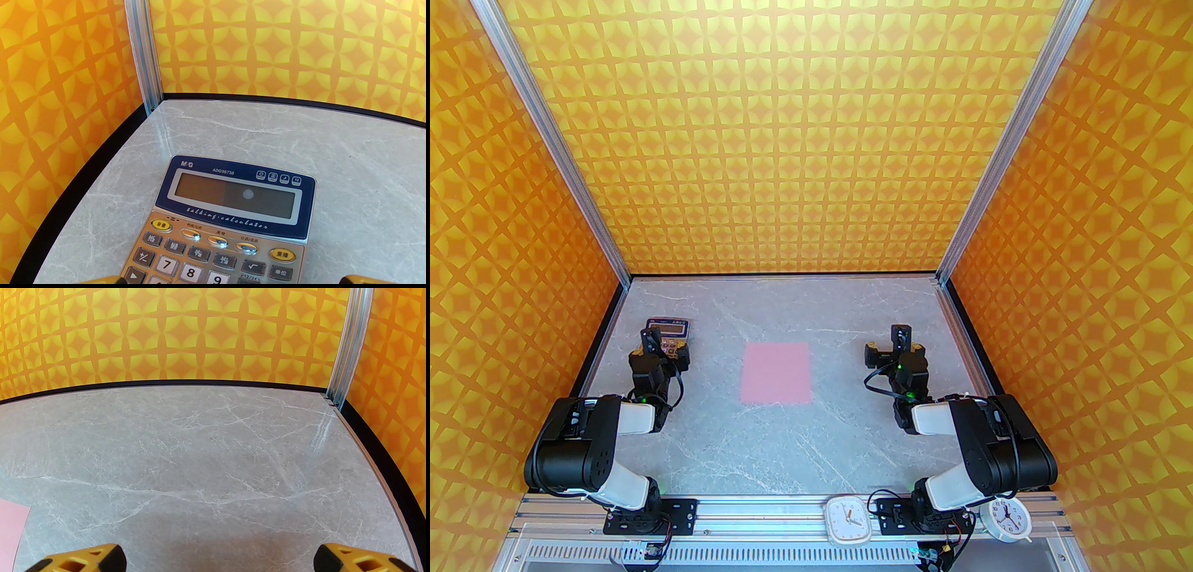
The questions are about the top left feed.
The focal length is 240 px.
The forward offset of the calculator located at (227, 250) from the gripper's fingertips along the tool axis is 7.0 cm.
